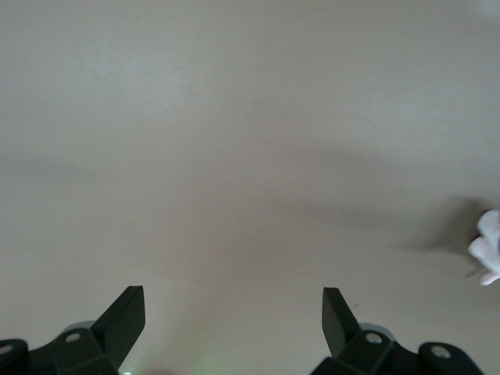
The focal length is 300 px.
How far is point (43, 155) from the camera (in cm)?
55.1
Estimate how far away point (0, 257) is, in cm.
59.9
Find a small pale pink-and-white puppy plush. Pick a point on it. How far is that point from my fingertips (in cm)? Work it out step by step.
Where the fingertips would meet: pixel (233, 305), depth ≈ 16.4 cm
Small pale pink-and-white puppy plush: pixel (485, 248), depth ≈ 56.3 cm
Ahead = object depth - fingertip depth = 56.3 - 16.4 = 39.9 cm
Right of the fingertips ≈ 44.8 cm
Down from the fingertips ≈ 4.5 cm
Distance = sqrt(ahead^2 + right^2 + down^2) = sqrt(39.9^2 + 44.8^2 + 4.5^2) = 60.2 cm
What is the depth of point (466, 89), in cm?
52.9
